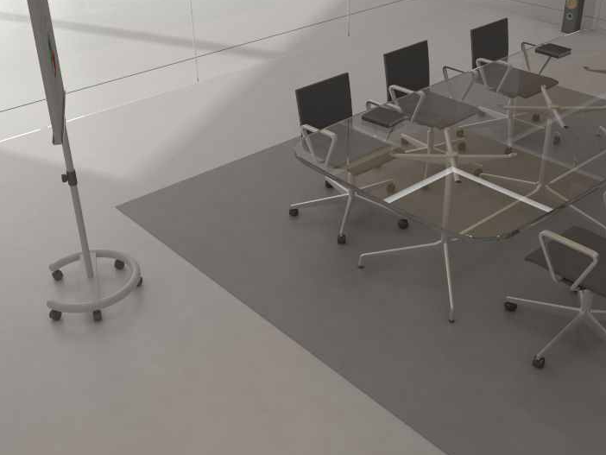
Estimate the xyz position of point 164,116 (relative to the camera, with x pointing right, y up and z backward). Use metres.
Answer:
(-1.13, 0.90, -6.18)

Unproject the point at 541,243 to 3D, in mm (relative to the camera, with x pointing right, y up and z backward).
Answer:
(1051, -67, -3379)

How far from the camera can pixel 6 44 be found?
5.56 meters

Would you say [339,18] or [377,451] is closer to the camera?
[377,451]

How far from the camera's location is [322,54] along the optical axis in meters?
7.38

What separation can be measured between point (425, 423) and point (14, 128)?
4079 mm

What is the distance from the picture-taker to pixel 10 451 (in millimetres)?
3208

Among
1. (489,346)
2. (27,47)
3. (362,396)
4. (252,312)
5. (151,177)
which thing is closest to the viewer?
(362,396)

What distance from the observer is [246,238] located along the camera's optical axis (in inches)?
179

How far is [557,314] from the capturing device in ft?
12.7

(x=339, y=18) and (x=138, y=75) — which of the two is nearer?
(x=138, y=75)

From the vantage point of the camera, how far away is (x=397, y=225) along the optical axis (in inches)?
183

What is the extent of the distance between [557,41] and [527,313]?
2.34 metres

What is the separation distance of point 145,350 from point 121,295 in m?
0.36

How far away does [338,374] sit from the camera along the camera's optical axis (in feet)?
11.7

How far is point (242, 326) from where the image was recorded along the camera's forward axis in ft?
12.7

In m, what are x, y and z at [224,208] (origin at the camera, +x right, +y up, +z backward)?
(-0.50, 0.12, -4.87)

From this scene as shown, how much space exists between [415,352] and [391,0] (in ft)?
17.5

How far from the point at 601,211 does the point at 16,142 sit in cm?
420

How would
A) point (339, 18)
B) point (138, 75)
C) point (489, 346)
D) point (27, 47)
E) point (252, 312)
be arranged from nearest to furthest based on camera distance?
point (489, 346)
point (252, 312)
point (27, 47)
point (138, 75)
point (339, 18)

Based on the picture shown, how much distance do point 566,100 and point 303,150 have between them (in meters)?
1.64

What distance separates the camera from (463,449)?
3.16 meters
